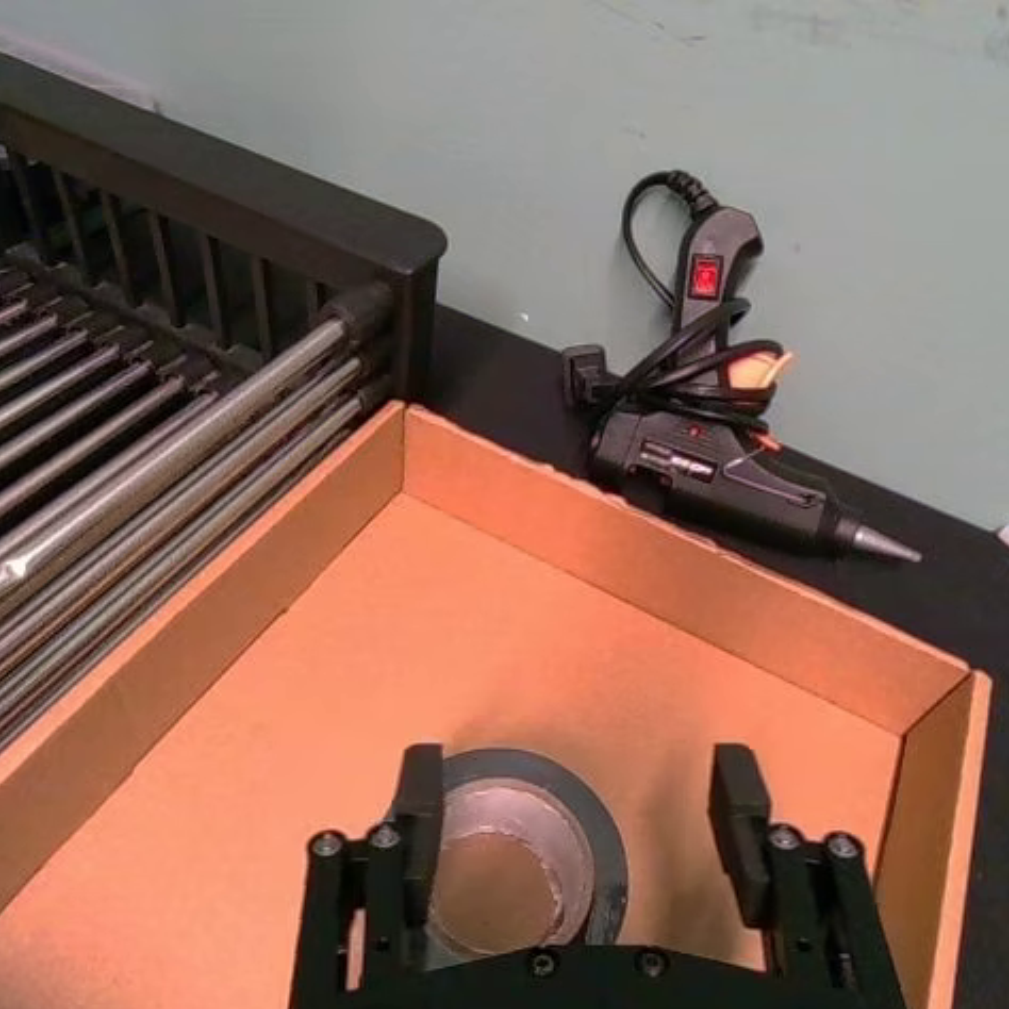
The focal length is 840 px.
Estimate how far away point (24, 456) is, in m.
0.281
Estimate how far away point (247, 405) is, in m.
0.215
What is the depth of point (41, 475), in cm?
27.0
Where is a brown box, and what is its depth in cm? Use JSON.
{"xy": [439, 590], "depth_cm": 27.6}
